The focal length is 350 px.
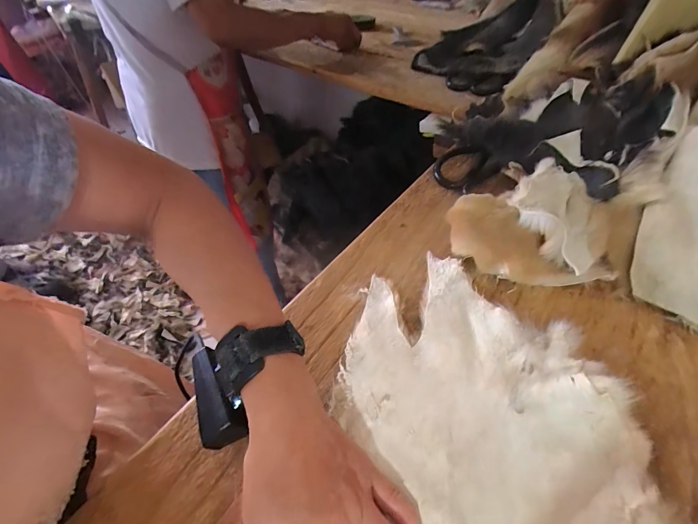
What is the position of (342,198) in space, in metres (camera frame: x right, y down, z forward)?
(-0.026, -0.249, 1.369)

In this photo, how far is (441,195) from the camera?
420 mm

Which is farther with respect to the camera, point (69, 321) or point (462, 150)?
point (462, 150)

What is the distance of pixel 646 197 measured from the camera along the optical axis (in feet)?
1.057

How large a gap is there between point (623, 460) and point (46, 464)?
357mm

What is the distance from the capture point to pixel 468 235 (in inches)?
13.89

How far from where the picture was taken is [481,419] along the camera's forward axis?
0.254 metres

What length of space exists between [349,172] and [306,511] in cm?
120.4

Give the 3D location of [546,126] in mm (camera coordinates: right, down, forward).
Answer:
(232, -160, 408)

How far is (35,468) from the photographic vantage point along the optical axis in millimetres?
190

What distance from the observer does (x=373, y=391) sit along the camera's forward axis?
0.277 m

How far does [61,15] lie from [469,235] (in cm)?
171.2

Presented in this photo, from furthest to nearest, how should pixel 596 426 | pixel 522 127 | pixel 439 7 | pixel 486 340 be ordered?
pixel 439 7 → pixel 522 127 → pixel 486 340 → pixel 596 426

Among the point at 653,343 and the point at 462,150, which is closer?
the point at 653,343

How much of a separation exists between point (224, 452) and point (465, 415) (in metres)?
0.181

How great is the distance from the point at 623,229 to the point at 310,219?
1.099 metres

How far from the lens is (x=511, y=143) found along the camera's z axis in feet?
1.357

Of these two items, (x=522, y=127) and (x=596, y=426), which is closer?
(x=596, y=426)

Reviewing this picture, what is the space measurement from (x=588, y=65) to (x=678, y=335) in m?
0.385

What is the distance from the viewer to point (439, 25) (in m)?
0.958

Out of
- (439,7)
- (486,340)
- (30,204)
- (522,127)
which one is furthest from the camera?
(439,7)

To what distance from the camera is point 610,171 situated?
35.9cm

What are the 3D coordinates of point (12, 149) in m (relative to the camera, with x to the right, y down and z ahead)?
(-0.175, -0.058, 0.180)
